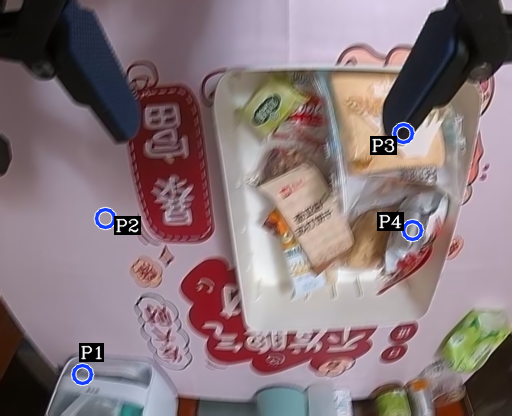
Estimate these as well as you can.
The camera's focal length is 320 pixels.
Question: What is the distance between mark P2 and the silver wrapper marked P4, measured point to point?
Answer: 39 cm

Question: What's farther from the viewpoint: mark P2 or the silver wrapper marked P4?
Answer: mark P2

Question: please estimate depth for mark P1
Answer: 56 cm

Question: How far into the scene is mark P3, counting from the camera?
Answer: 10 cm

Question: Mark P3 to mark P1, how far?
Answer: 73 cm

